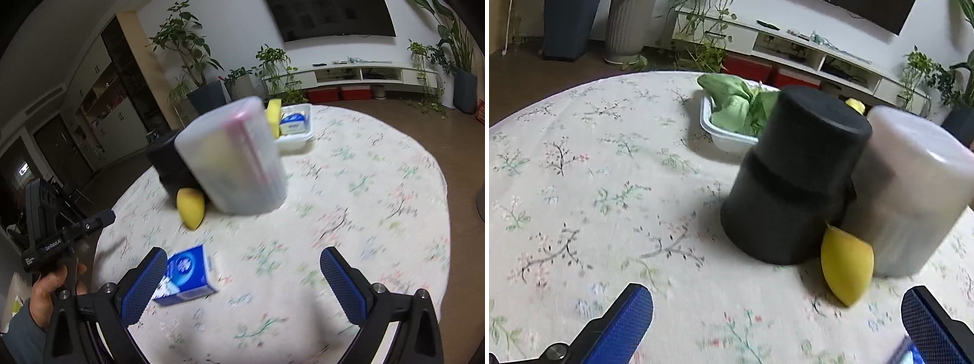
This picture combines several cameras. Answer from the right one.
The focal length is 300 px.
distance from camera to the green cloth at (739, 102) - 321 mm
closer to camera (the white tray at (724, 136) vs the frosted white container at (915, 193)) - The frosted white container
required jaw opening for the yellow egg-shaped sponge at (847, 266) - 41 mm
